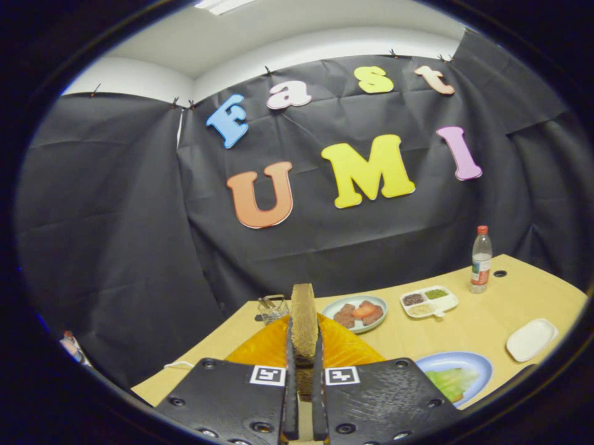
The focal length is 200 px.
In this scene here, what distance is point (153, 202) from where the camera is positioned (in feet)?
2.421

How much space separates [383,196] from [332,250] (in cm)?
34.0

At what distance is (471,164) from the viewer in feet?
1.993

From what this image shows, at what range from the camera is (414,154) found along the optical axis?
2.342ft

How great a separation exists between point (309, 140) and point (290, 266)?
656mm

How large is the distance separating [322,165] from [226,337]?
850 mm

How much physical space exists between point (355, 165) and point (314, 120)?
319 mm

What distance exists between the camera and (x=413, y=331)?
359mm

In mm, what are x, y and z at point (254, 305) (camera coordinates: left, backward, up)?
(183, -752, -395)

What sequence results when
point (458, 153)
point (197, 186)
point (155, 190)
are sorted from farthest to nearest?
point (197, 186) > point (155, 190) > point (458, 153)

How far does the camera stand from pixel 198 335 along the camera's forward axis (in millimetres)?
704

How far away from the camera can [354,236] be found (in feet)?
2.636

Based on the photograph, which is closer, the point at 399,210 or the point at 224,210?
the point at 399,210

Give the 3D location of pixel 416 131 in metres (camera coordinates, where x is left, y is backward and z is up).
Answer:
(-0.531, -0.694, 0.486)

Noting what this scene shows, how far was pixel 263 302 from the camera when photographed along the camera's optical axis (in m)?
0.570

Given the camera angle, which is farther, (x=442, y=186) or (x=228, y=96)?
(x=228, y=96)

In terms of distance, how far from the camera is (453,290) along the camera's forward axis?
45.6 cm
